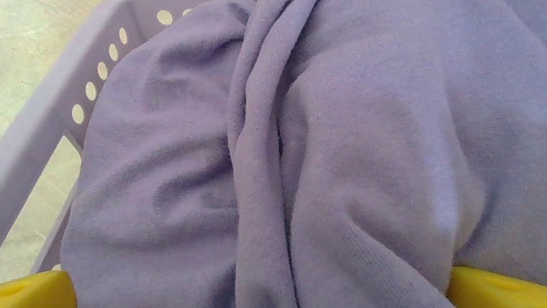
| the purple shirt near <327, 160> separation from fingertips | 0.039 m. |
